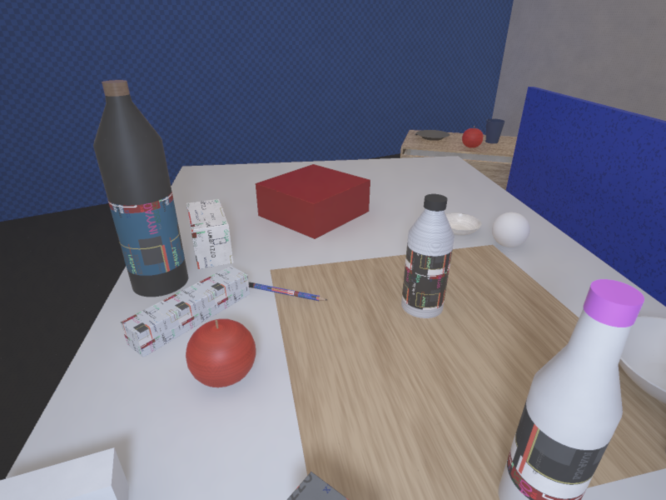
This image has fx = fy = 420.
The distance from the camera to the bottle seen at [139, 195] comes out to 22.9 inches.
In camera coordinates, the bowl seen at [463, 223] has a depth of 34.8 inches.
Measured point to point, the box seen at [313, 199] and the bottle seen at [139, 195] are 12.9 inches apart.
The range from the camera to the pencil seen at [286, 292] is 26.1 inches.
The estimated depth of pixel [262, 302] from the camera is 25.6 inches.
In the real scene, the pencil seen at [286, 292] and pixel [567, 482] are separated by 17.3 inches, point to point.
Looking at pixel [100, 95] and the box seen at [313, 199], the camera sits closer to the box seen at [313, 199].
